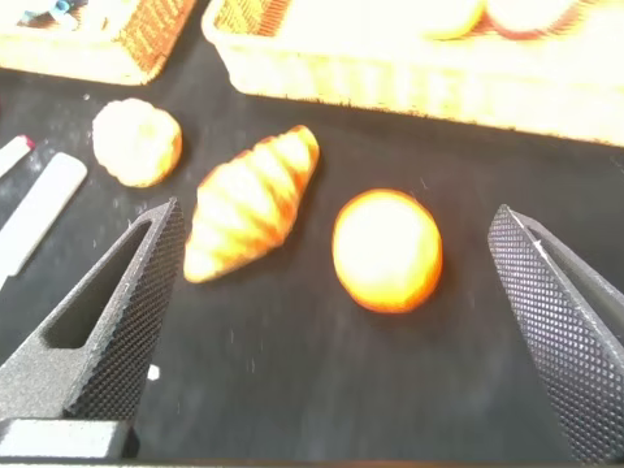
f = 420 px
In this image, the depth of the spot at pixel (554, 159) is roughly 32.4 centimeters.
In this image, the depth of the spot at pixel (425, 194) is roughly 33.7 centimeters.
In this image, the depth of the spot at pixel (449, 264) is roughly 31.1 centimeters.
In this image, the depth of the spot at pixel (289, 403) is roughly 30.1 centimeters.
